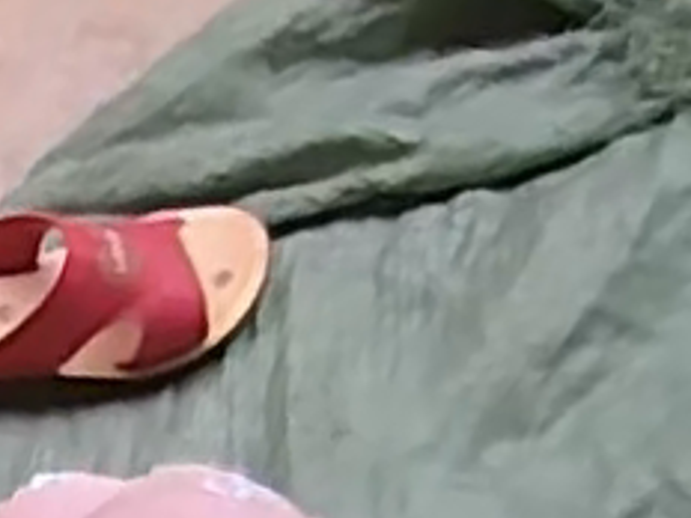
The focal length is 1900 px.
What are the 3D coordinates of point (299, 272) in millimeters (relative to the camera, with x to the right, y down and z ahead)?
(-23, 7, 969)

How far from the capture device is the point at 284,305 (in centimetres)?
95.6

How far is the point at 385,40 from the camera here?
40.25 inches

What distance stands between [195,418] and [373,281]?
120mm

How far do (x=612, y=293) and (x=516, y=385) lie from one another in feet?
0.237

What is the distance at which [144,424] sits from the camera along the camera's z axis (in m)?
0.914

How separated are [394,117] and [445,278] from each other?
9.0cm

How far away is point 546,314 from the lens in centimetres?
94.9

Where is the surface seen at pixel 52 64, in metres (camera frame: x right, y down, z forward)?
(-0.163, -0.109, 1.048)

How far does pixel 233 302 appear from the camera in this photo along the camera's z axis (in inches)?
36.97

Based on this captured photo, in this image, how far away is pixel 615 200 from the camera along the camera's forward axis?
3.239 feet

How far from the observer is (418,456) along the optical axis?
90.6cm

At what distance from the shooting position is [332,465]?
0.901 meters

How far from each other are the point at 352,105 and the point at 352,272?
0.298ft

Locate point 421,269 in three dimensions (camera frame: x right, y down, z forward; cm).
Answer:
(3.8, 0.5, 97.5)

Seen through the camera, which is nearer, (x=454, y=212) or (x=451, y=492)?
(x=451, y=492)

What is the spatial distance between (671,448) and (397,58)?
25.5 cm

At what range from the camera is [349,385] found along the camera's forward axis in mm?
928

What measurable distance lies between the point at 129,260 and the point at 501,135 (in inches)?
8.61
